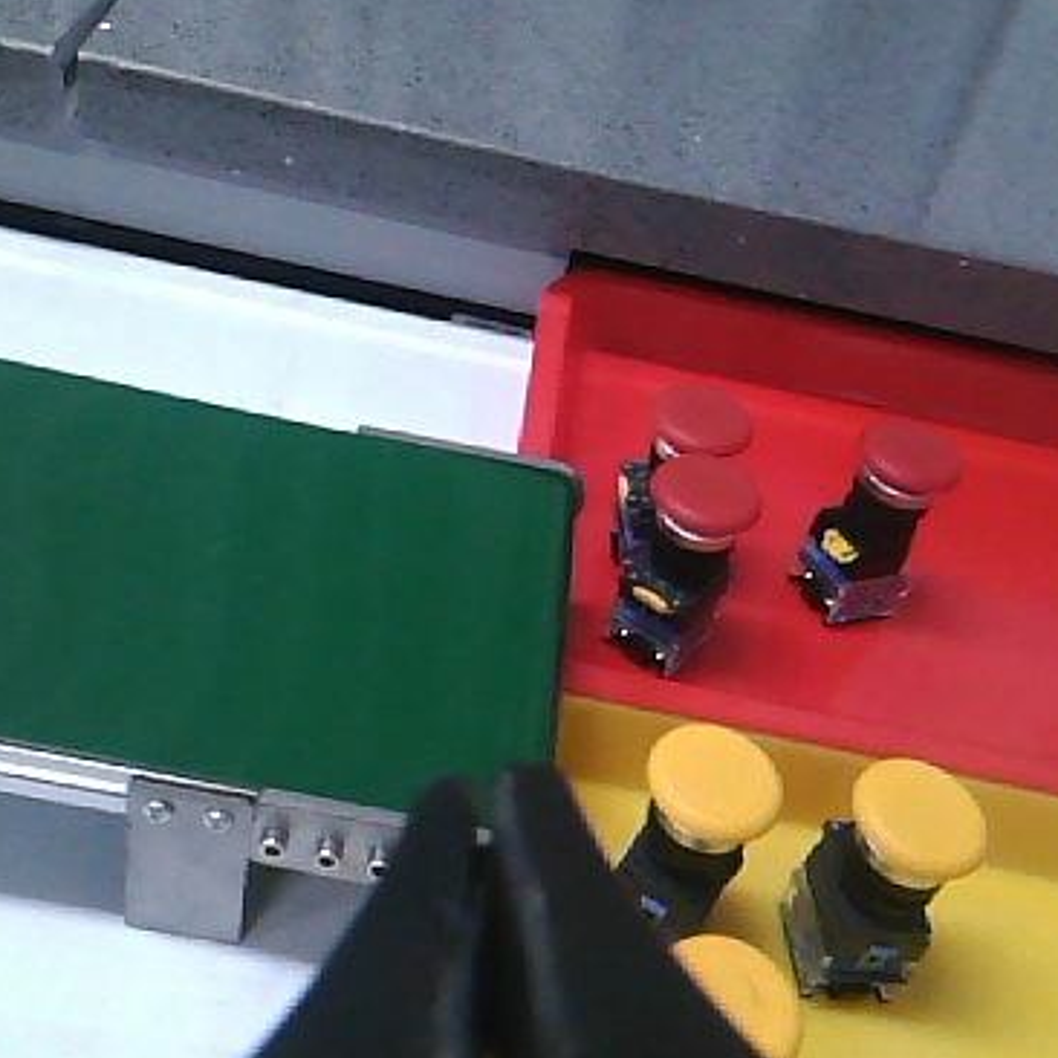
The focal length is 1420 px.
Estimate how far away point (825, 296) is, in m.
0.620
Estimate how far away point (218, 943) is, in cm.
41.3
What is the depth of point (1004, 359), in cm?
64.0
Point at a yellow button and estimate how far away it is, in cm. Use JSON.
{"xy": [920, 825], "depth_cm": 39.0}
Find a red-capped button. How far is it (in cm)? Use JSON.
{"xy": [698, 414], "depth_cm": 51.1}
